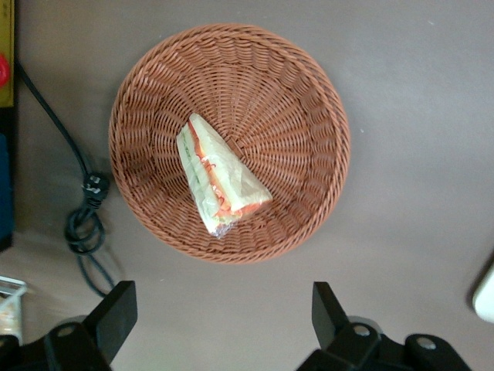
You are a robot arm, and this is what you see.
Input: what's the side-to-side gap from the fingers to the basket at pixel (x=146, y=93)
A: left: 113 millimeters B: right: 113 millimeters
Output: A
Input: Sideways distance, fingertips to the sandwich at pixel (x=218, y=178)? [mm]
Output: left: 20 millimeters
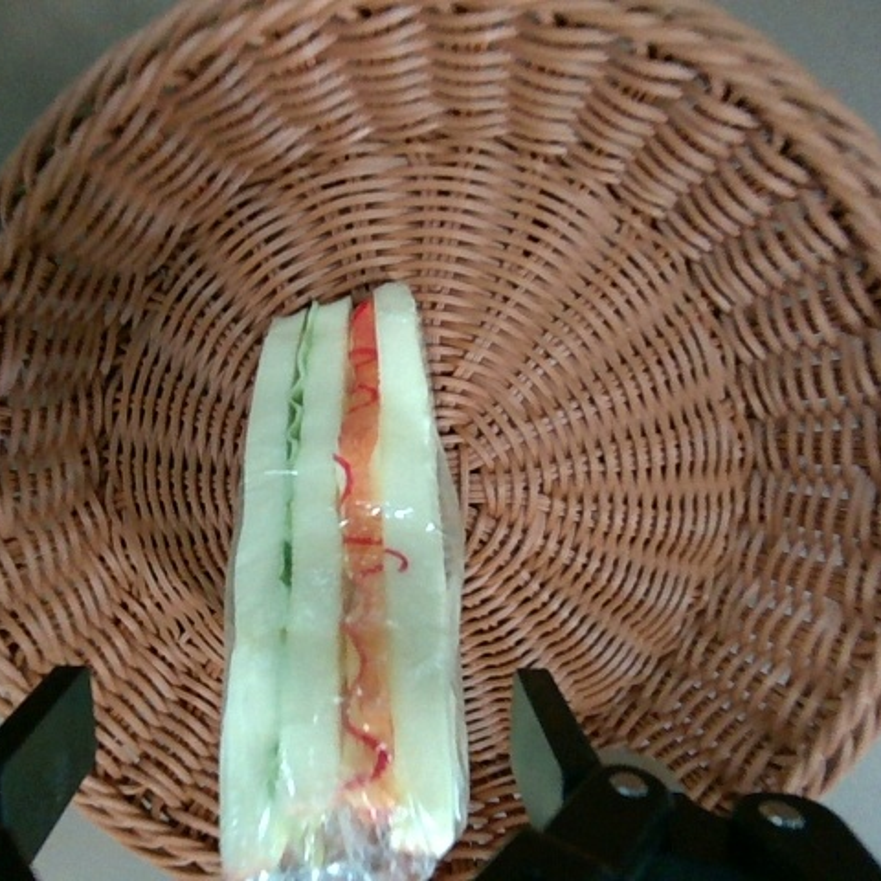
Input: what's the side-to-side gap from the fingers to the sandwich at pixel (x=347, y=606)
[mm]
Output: right: 9 millimeters
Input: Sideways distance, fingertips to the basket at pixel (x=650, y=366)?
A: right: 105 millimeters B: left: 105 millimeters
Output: A
